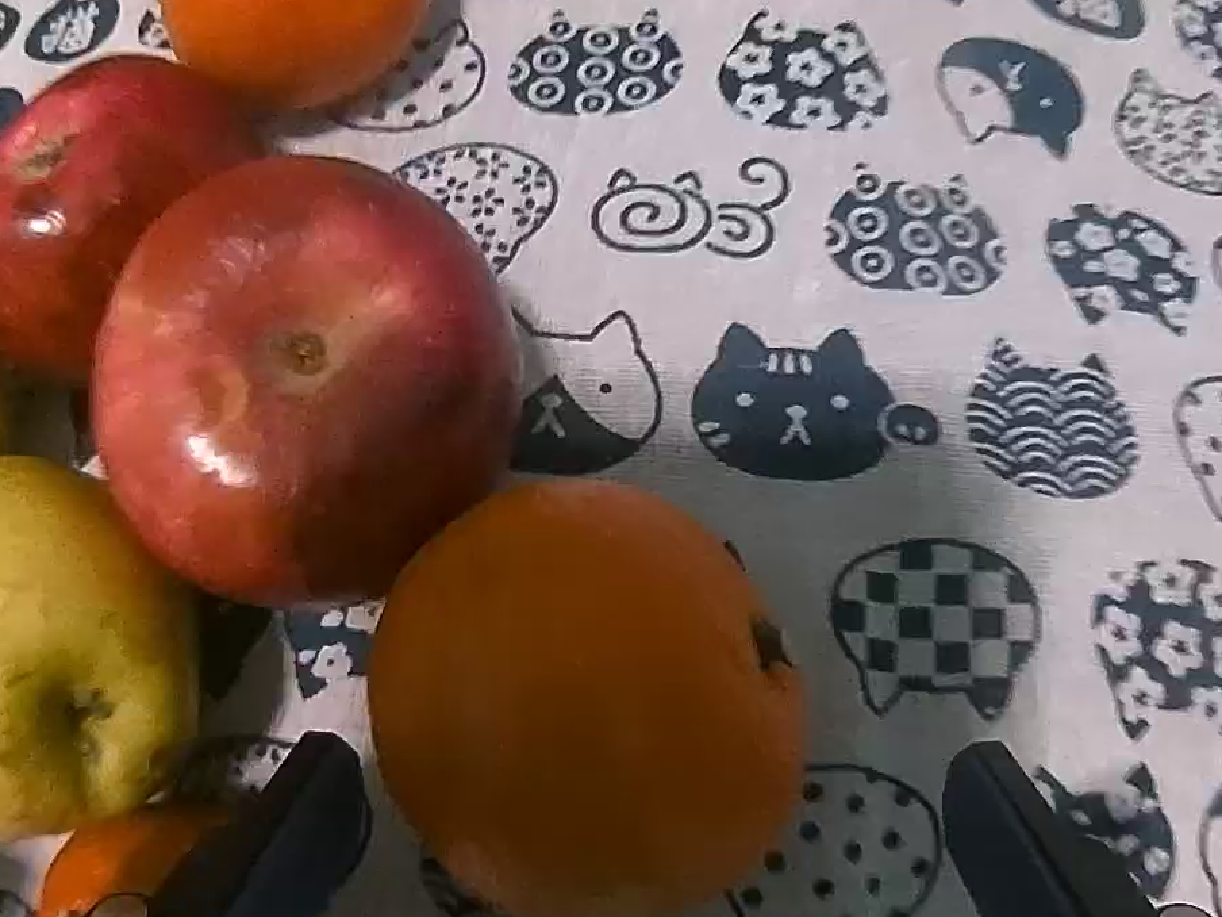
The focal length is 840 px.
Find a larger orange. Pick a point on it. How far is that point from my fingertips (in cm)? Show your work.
Where the fingertips would meet: pixel (653, 760), depth ~ 12.9 cm
Larger orange: pixel (588, 702), depth ~ 9.2 cm
Forward = object depth - fingertip depth = 9.2 - 12.9 = -3.7 cm
Right of the fingertips ~ -0.8 cm
Down from the fingertips ~ -1.7 cm
Total distance = sqrt(forward**2 + right**2 + down**2) = sqrt((-3.7)**2 + (-0.8)**2 + (-1.7)**2) = 4.1 cm
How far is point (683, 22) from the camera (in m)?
0.181
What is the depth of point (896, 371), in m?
0.162
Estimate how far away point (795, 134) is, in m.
0.175
